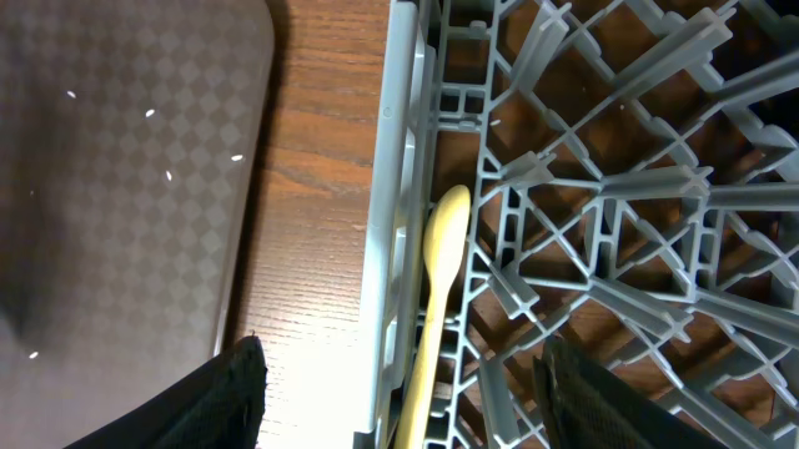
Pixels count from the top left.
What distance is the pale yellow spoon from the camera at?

about 208 mm

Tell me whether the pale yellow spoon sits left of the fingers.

no

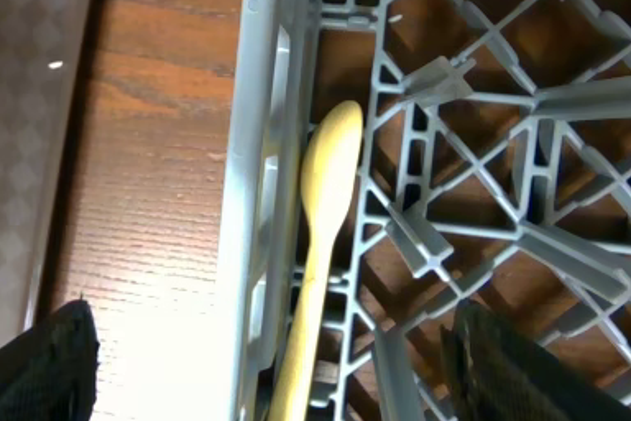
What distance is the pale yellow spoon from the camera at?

about 208 mm

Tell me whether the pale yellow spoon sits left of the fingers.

no

